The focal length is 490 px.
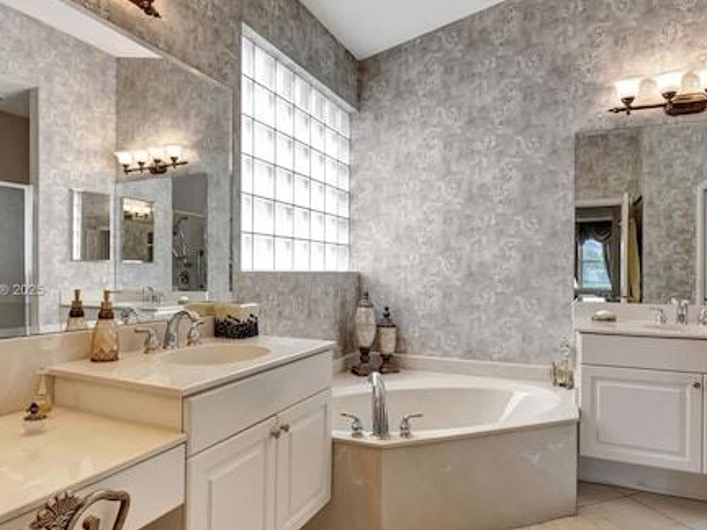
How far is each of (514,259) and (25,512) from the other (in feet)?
9.11

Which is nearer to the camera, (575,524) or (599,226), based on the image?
(575,524)

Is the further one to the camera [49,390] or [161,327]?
[161,327]

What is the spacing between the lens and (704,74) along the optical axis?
260 centimetres

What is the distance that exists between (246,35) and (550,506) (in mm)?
2721

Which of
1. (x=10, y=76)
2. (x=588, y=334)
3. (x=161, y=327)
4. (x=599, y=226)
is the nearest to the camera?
(x=10, y=76)

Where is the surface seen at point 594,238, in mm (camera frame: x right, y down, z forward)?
(1425, -154, 2873)

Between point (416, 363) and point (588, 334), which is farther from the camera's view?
point (416, 363)

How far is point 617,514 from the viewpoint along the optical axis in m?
2.25

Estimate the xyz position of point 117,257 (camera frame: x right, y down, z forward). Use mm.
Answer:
(-839, -23, 1748)

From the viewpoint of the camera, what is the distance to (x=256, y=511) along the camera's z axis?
4.83 ft

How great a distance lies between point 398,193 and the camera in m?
3.44

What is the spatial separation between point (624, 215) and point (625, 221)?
0.13 ft

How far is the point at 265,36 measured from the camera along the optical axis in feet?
8.48

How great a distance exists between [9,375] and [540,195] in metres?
2.77

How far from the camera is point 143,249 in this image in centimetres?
188

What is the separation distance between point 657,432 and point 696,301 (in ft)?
2.76

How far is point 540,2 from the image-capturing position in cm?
304

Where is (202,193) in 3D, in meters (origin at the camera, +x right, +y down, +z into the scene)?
(-0.66, -0.31, 2.18)

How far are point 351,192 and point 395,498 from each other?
2.24 meters

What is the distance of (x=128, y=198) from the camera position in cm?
178

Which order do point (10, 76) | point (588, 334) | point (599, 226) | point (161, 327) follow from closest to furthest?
point (10, 76) → point (161, 327) → point (588, 334) → point (599, 226)

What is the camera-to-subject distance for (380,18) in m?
3.12
